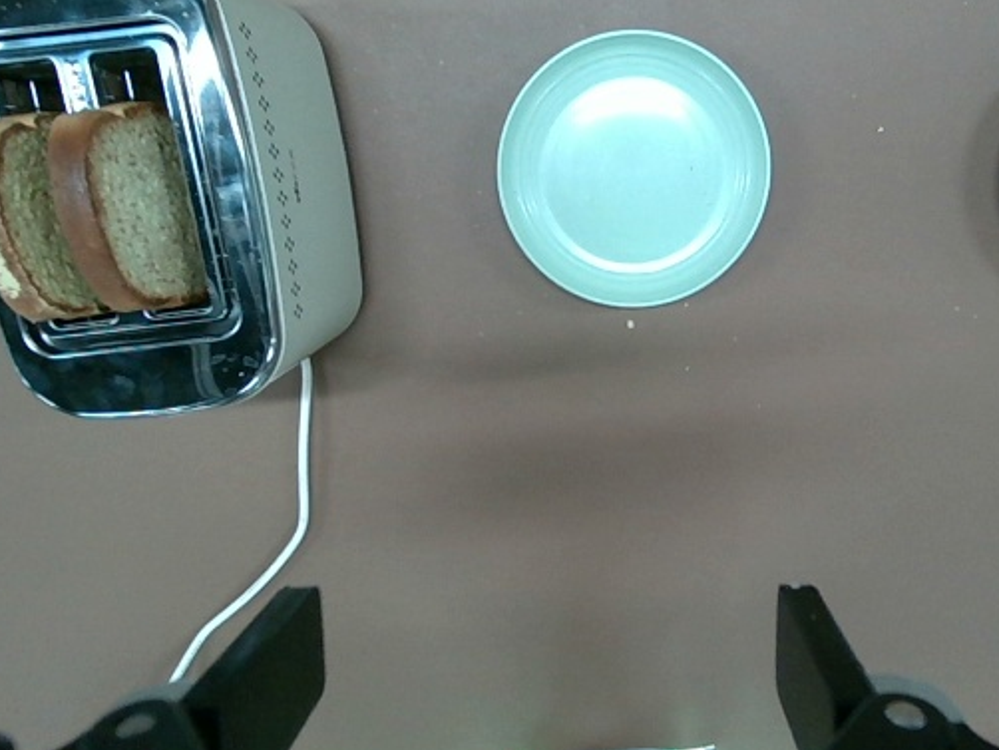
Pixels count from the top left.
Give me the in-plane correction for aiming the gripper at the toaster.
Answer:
left by 25.4 cm / up by 18.7 cm
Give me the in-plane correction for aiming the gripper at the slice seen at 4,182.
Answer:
left by 27.8 cm / up by 10.6 cm
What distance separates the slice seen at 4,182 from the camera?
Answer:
36.8 cm
